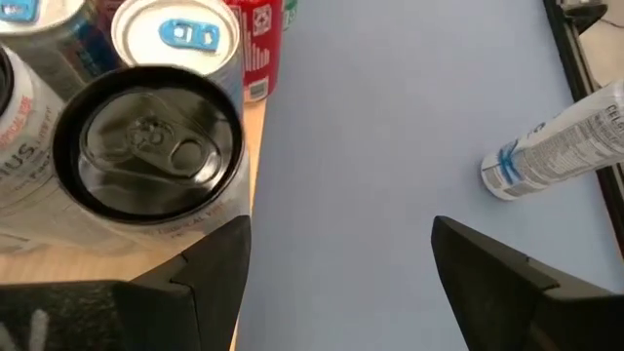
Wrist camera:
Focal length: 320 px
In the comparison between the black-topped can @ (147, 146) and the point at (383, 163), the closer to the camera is the black-topped can @ (147, 146).
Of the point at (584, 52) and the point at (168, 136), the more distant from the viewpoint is the point at (584, 52).
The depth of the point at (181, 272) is 6.5 centimetres.
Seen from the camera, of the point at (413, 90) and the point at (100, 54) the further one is the point at (413, 90).
